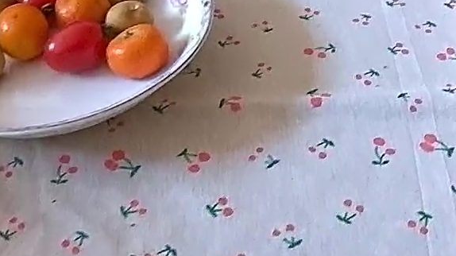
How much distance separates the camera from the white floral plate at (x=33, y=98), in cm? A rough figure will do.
I'd say 33 cm.
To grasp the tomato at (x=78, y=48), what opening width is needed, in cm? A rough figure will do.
Something like 3 cm.
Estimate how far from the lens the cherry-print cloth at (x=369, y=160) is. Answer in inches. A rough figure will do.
Its depth is about 11 in.
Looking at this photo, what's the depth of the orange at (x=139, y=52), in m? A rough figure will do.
Looks like 0.31 m.
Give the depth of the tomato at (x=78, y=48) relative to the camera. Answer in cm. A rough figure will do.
I'd estimate 32 cm.
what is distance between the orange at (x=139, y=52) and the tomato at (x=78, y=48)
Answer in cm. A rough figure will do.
roughly 4 cm
